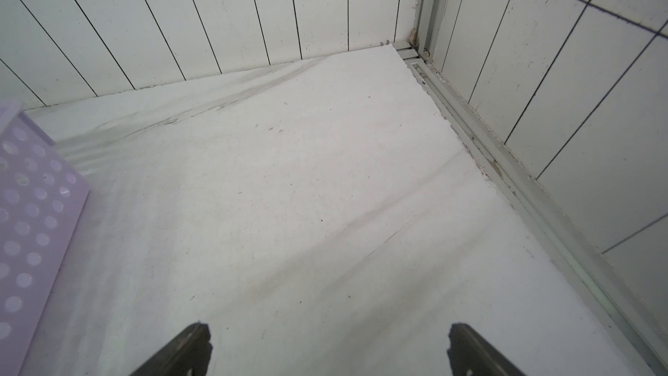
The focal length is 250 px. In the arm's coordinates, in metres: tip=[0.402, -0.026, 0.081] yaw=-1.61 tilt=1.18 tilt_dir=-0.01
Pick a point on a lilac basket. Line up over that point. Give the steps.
Lilac basket: pixel (37, 191)
Going straight down, the gripper lands at: (338, 368)
Error right in the picture ~ -0.219 m
Error up in the picture ~ 0.094 m
Picture right, in the arm's axes = (cos(yaw), sin(yaw)) = (cos(-1.61), sin(-1.61)) = (-0.039, -0.999)
Picture up, in the arm's axes = (-sin(yaw), cos(yaw)) = (0.999, -0.039)
Move = error right * picture right + error up * picture up = -0.219 * (-0.039, -0.999) + 0.094 * (0.999, -0.039) = (0.102, 0.215) m
New position = tip + move = (0.402, -0.026) + (0.102, 0.215) = (0.504, 0.189) m
Length of the move = sqrt(0.102**2 + 0.215**2) = 0.238 m
Lined up already (within 0.02 m)? 0.238 >= 0.02, so no
